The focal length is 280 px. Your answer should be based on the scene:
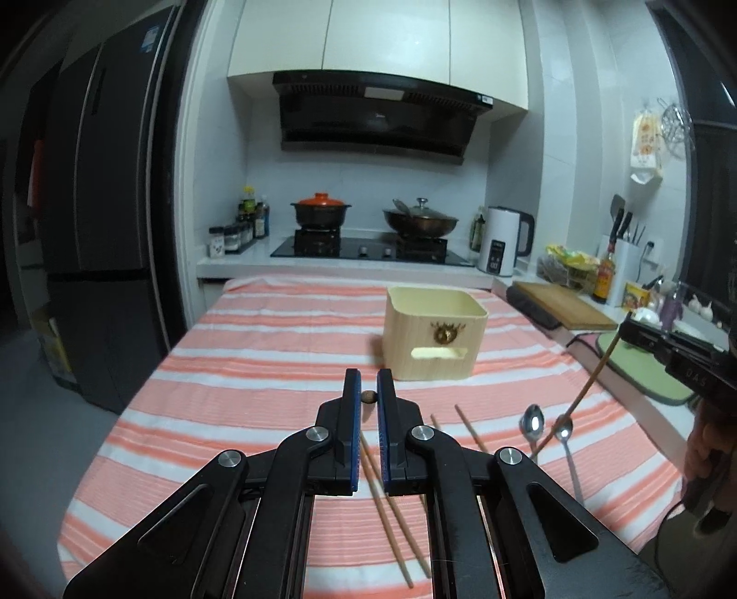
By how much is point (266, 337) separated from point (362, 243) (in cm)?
79.3

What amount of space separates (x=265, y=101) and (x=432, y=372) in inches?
56.94

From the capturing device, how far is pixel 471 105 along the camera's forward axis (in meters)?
0.907

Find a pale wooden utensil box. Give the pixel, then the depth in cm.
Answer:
(435, 339), 43.4 cm

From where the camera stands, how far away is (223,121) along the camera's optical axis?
84.4cm

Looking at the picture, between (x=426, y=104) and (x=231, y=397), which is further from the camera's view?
(x=426, y=104)

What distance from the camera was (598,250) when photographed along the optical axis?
810mm

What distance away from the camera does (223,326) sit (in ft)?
1.897

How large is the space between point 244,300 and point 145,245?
450 mm

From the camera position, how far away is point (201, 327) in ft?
1.844

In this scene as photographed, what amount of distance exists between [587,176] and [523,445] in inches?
43.31

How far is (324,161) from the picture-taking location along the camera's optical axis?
4.144 feet

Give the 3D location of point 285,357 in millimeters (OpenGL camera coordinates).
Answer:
(-144, -95, -495)

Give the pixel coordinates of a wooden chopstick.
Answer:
(367, 396)

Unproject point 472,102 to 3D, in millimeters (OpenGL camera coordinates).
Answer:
(430, 817, -876)

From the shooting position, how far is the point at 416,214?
1.016m

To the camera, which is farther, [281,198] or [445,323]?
[281,198]

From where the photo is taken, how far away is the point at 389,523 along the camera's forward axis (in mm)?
227
